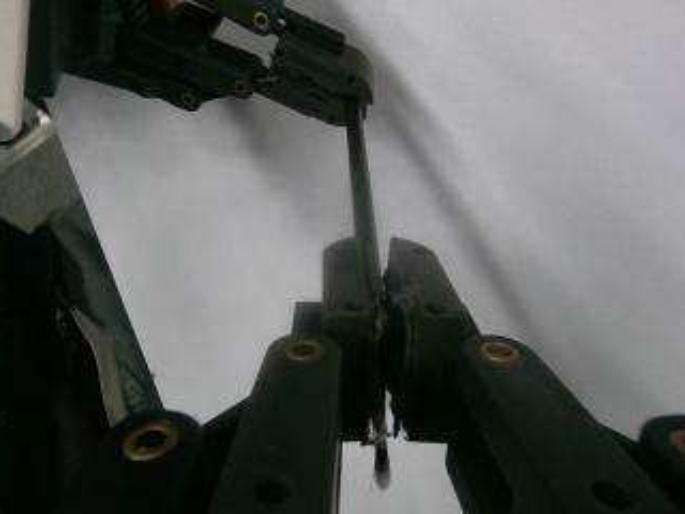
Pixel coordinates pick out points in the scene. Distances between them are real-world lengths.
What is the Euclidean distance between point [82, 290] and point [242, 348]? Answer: approx. 126 millimeters
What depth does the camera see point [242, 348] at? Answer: approx. 220 millimeters
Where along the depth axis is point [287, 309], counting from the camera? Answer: approx. 219 millimeters
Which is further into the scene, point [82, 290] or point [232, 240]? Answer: point [82, 290]
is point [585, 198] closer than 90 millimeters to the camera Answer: no
